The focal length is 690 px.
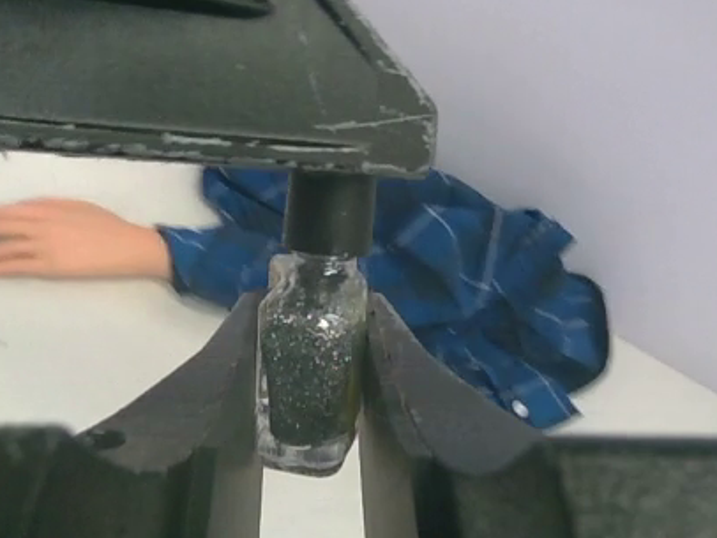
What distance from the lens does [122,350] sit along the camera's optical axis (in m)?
0.585

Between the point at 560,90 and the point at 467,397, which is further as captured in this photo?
the point at 560,90

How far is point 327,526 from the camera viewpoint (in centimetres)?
55.7

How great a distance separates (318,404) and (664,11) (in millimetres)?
641

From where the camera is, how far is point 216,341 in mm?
111

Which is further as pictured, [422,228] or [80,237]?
[422,228]

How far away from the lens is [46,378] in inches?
21.30

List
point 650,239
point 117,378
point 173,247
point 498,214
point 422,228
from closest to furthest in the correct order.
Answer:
point 117,378 < point 173,247 < point 422,228 < point 498,214 < point 650,239

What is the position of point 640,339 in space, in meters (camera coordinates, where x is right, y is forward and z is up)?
(0.338, 0.856, -0.084)

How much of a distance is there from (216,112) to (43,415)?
49.3 cm

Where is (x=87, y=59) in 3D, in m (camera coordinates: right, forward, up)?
(-0.038, 0.092, 0.029)

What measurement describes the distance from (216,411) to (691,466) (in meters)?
0.060

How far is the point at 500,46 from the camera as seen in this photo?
69.8 centimetres

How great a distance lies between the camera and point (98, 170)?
0.713 m

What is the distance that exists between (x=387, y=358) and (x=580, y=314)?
26.97 inches

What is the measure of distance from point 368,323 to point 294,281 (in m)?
0.015

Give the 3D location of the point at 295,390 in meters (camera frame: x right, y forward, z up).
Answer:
(-0.011, 0.120, -0.021)

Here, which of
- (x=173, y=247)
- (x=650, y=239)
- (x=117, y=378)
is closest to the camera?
(x=117, y=378)

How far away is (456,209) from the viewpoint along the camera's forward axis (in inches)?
29.51

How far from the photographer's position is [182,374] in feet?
0.316

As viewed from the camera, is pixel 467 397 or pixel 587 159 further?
pixel 587 159

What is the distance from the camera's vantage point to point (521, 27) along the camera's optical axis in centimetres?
67.9

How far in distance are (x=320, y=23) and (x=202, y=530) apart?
0.076 m
